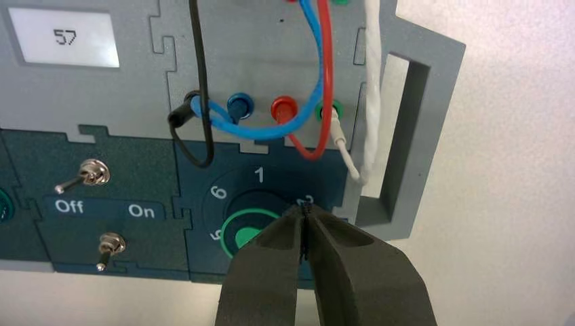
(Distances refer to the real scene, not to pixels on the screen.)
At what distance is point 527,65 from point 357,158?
0.174 meters

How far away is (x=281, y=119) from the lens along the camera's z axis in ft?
0.495

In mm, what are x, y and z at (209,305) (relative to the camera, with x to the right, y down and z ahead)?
(-92, 172, 343)

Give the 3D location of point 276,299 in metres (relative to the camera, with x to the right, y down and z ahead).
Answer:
(-0.002, 0.033, 0.070)

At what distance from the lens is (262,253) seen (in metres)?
0.083

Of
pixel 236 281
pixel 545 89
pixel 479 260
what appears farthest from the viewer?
pixel 479 260

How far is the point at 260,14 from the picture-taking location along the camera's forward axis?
0.443 feet

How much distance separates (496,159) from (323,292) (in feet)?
0.765

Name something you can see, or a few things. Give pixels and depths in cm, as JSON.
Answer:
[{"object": "handle", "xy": [407, 135], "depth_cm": 16.3}, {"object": "small display", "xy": [65, 37], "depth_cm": 14.2}]

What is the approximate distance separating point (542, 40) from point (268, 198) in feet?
0.773

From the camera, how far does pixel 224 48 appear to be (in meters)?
0.142

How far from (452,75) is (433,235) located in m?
0.201

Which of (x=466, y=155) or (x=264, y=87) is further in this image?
(x=466, y=155)

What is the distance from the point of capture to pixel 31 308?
1.161 ft

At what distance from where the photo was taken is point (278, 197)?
0.558 feet

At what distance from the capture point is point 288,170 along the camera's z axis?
0.169m

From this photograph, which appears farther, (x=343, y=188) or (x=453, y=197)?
(x=453, y=197)

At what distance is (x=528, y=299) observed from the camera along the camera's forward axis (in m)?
0.326
